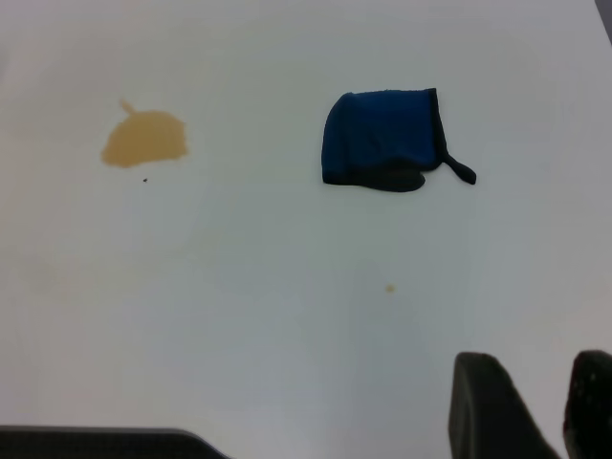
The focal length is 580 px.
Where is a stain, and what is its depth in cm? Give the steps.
Position in the image: (151, 136)
Edges: (113, 131), (187, 152)
Size in pixels = √((187 − 113)² + (152 − 131)²) = 77 px
Physical size ≈ 8.5 cm
Depth = focal length × physical size / size in pixels = 580 × 8.5 / 77 = 64.0 cm
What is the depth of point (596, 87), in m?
0.637
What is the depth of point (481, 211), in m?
0.556
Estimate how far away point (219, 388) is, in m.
0.472
